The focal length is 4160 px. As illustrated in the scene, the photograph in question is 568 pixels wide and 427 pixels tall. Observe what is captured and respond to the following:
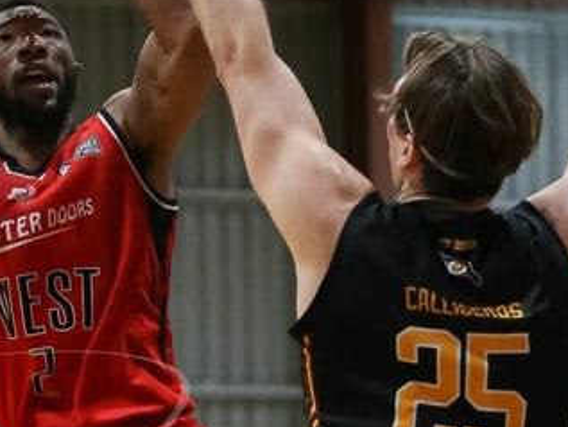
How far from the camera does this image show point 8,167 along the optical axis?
41.7 ft

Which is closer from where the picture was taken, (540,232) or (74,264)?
(540,232)

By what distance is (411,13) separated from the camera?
38107 millimetres

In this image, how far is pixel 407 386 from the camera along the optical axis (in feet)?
24.3

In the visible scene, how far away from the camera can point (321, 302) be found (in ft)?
24.5

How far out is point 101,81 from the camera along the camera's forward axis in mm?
36240

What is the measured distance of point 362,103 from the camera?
118 ft

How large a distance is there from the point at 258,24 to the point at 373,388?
0.81 m

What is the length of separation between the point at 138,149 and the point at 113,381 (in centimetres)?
76

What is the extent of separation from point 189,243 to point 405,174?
28.8 meters

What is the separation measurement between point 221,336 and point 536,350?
28878mm

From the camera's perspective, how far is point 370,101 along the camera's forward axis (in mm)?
35874

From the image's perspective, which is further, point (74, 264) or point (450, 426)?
point (74, 264)

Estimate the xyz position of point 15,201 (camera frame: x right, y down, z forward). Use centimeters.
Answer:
(-80, -3, 1244)

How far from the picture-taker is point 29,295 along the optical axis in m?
12.2

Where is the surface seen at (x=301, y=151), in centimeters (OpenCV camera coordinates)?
(3, -11, 751)

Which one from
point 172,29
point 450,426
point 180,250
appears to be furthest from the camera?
point 180,250

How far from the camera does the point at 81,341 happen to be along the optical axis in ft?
39.9

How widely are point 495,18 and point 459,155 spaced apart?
30.9 m

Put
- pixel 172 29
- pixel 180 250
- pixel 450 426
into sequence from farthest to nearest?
pixel 180 250
pixel 172 29
pixel 450 426

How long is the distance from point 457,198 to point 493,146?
0.18 metres

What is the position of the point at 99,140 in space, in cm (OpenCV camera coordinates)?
(-56, -22, 1253)

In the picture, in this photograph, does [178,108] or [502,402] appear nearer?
[502,402]
